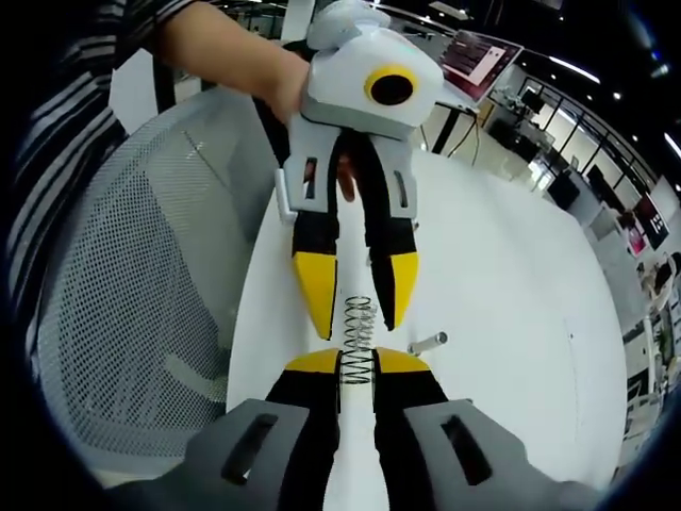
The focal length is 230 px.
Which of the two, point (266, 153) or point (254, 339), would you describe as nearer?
point (254, 339)

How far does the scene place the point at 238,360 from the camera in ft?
0.596

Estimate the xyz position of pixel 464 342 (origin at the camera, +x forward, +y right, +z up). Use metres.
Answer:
(0.236, 0.142, -0.110)

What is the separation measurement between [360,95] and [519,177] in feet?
12.956

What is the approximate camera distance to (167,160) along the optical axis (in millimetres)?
157

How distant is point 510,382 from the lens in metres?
0.208

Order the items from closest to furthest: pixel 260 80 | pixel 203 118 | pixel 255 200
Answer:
pixel 260 80 → pixel 203 118 → pixel 255 200

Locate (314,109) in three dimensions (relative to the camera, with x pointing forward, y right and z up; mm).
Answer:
(107, -19, 81)

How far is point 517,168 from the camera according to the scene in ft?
9.625

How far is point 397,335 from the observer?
0.753 feet

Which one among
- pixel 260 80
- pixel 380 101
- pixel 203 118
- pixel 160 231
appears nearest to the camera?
pixel 380 101

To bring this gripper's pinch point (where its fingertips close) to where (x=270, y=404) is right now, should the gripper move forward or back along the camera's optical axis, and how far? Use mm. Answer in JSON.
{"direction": "back", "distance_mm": 68}

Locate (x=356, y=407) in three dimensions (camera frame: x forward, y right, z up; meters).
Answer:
(0.178, 0.008, -0.146)

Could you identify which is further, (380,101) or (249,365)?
(249,365)

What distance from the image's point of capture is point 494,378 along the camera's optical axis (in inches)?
8.29

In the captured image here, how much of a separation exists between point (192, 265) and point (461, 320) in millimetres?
321

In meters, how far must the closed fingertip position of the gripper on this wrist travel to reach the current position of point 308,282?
0.054

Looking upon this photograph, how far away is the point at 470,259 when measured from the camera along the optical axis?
0.319 metres

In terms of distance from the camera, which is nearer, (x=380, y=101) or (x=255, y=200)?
(x=380, y=101)

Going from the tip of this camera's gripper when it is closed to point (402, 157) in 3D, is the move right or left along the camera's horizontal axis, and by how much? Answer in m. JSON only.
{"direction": "right", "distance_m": 0.032}

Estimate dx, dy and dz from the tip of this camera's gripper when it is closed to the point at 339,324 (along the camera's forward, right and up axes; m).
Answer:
(0.101, -0.013, -0.012)

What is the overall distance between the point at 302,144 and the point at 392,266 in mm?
89

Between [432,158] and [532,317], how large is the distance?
1.379ft

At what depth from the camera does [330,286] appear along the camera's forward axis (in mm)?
117

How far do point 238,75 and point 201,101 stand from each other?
0.286 ft

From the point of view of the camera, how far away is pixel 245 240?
0.277 metres

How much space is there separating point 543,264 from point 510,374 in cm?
29.7
